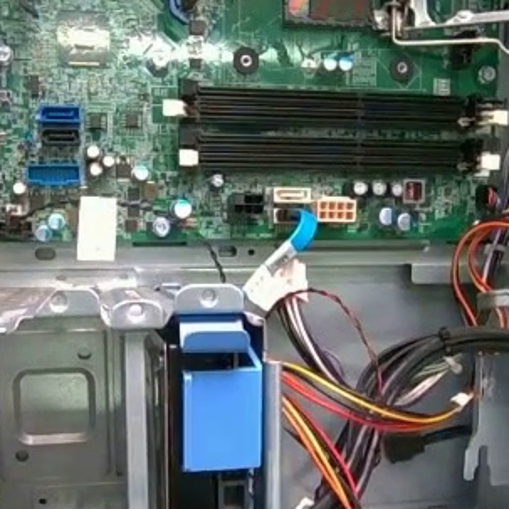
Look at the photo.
Operator: Tell me how wide the blue latch near [224, 367] is. (Unit: inches) Answer in a sentence.
Robot: A gripper closing on the blue latch near [224, 367] needs an opening of about 0.8 in.
Operator: Which one's further back, the blue latch near [224, 367] or the motherboard near [194, 69]? Answer in a sentence.
Robot: Between the blue latch near [224, 367] and the motherboard near [194, 69], the object deeper in the scene is the motherboard.
Operator: distance the blue latch near [224, 367] and the motherboard near [194, 69]
(Unit: inches) Answer in a sentence.
Robot: Measured in 3D, the distance from the blue latch near [224, 367] to the motherboard near [194, 69] is 6.9 in.
Operator: Compute the real length of the blue latch near [224, 367]. (Unit: inches) Answer in a sentence.
Robot: In the real world, the longest dimension of the blue latch near [224, 367] is about 1.6 in.
